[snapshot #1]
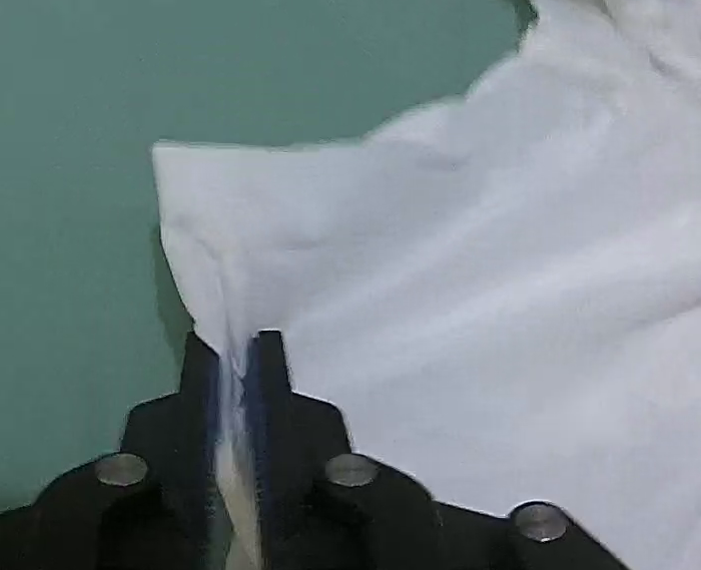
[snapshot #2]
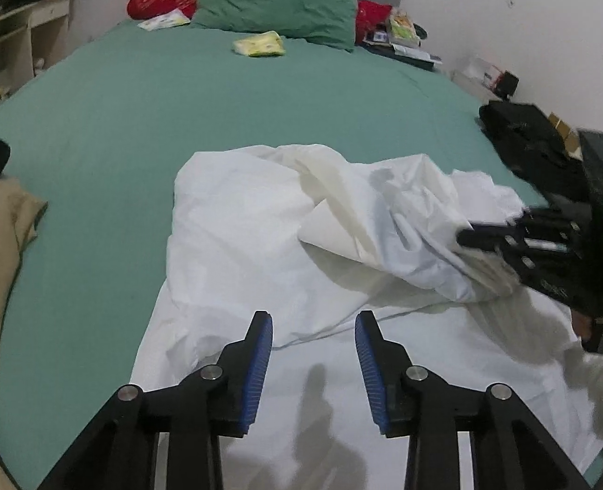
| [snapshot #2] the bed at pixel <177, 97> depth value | 35cm |
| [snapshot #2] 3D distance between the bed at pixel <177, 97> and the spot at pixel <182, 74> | 12cm |
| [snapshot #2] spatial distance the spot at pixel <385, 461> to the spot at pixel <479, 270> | 15cm |
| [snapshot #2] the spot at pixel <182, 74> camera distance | 42cm |
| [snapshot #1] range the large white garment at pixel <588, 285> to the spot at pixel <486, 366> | 4cm |
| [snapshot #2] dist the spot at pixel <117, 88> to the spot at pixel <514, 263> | 56cm |
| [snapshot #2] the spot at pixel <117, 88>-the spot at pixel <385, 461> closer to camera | The spot at pixel <385, 461> |
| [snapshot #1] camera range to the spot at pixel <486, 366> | 15cm |
